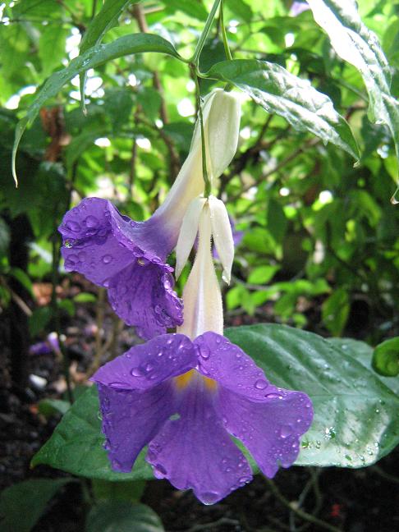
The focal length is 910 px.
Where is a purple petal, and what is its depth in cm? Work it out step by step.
Pixel: (254, 403)
Endpoints: (203, 334), (295, 459)
Size in the image = √((295 - 203)² + (459 - 334)²) = 155 px
True size ≈ 3.6 cm
Distance = focal length · true size / size in the image = 910 · 3.6 / 155 = 21.1 cm
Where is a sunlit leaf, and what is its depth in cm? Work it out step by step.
Pixel: (83, 66)
Endpoints: (16, 129), (150, 34)
Size in the image = √((150 - 16)² + (129 - 34)²) = 164 px
True size ≈ 3.7 cm
Distance = focal length · true size / size in the image = 910 · 3.7 / 164 = 20.5 cm
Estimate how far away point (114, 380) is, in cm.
20.7
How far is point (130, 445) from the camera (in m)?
0.22
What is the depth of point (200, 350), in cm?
20.5
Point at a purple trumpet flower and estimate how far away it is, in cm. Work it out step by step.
Pixel: (148, 239)
Endpoints: (108, 298), (234, 96)
Size in the image = √((234 - 108)² + (298 - 96)²) = 238 px
True size ≈ 6.3 cm
Distance = focal length · true size / size in the image = 910 · 6.3 / 238 = 24.1 cm
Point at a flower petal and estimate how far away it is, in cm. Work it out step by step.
Pixel: (198, 448)
Endpoints: (181, 391), (216, 501)
Size in the image = √((216 - 181)² + (501 - 391)²) = 115 px
True size ≈ 2.8 cm
Distance = focal length · true size / size in the image = 910 · 2.8 / 115 = 22.2 cm
